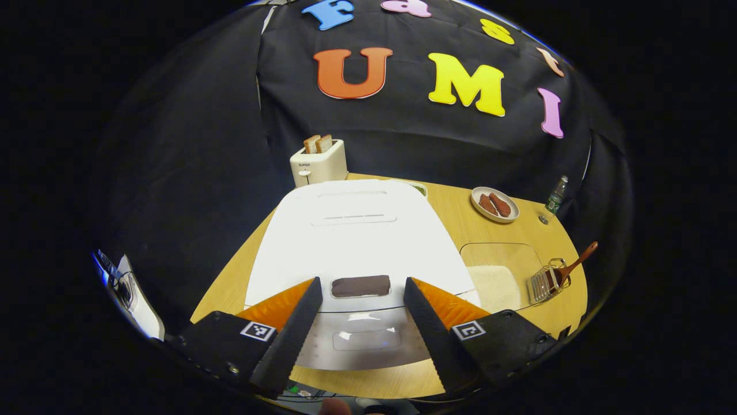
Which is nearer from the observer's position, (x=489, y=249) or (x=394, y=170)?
(x=489, y=249)

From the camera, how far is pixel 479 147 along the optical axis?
60.5 cm

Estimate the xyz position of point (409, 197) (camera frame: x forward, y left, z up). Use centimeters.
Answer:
(26.5, -6.2, 2.2)

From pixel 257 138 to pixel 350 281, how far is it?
2.553 feet

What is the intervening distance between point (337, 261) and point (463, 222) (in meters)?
0.430

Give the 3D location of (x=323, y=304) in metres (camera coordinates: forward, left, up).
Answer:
(0.136, 0.037, -0.091)

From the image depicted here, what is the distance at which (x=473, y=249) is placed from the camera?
38.9 cm

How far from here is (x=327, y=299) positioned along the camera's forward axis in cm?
14.0

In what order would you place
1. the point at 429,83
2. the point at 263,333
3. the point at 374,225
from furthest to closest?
1. the point at 429,83
2. the point at 374,225
3. the point at 263,333

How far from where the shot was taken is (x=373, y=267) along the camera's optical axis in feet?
0.556

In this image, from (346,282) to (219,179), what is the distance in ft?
2.338

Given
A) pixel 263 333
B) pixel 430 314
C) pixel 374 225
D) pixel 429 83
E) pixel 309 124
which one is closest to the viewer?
pixel 263 333

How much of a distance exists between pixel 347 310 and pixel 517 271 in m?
0.416

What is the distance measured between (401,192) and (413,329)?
21.2 centimetres

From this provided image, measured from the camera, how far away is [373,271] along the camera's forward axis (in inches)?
6.49

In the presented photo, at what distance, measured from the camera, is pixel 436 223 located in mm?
219

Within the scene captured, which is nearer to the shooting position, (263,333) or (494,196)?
(263,333)

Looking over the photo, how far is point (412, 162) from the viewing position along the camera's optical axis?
70.4 centimetres

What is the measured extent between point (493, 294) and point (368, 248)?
11.85 inches

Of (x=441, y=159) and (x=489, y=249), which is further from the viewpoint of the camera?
(x=441, y=159)

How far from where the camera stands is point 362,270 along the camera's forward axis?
0.166 meters

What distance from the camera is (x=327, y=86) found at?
1.818 ft

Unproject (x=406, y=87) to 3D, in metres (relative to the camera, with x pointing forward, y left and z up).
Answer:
(0.531, -0.145, 0.522)
